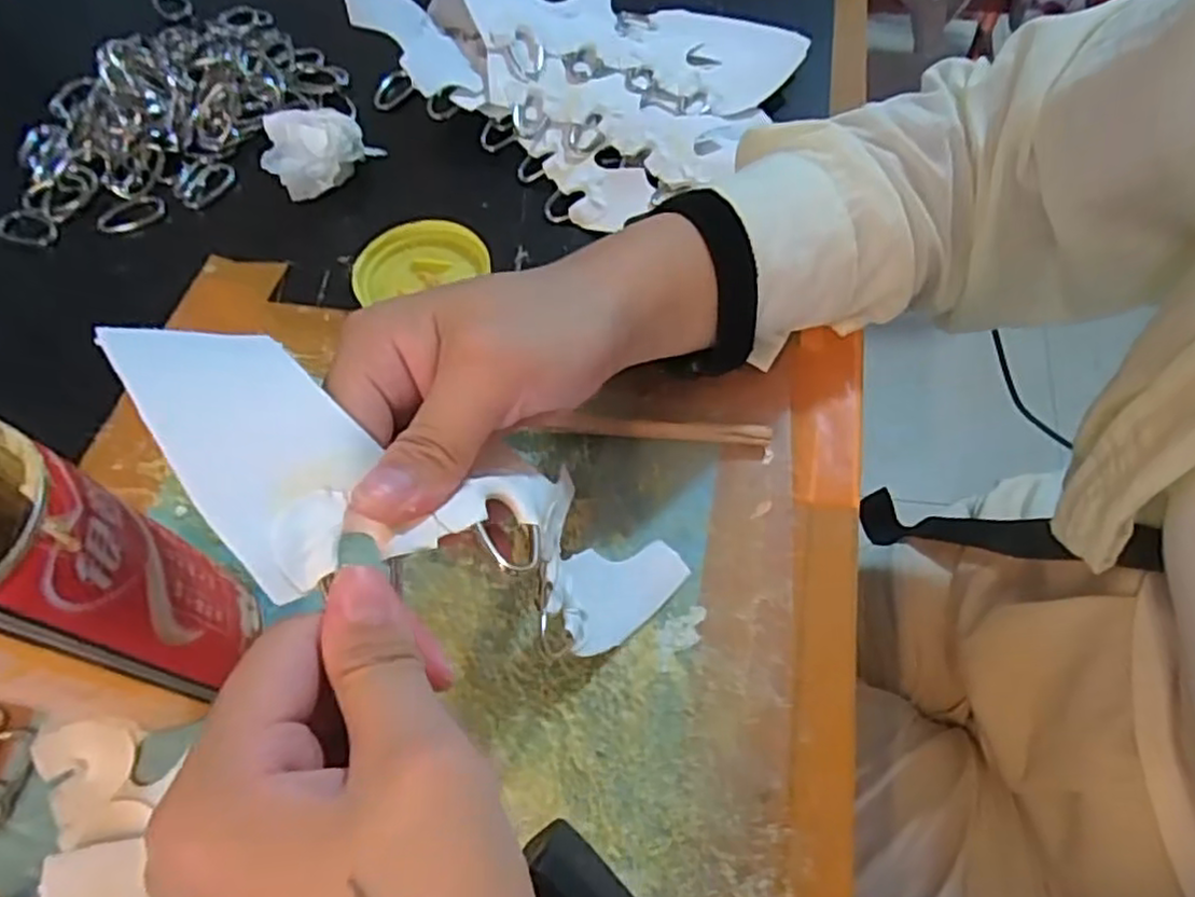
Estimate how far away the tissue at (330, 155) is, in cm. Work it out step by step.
Opposite edges: (262, 153), (385, 153)
True size: about 6.5 cm
Size in the image = 385 - 262 = 123 px
Focal length: about 720 px
Depth = focal length * true size / size in the image = 720 * 6.5 / 123 = 38.0 cm
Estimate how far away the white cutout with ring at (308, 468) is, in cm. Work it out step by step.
Opposite edges: (95, 332), (663, 607)
True size: about 20.6 cm
Size in the image = sqrt((663 - 95)^2 + (607 - 332)^2) = 631 px
Depth = focal length * true size / size in the image = 720 * 20.6 / 631 = 23.5 cm
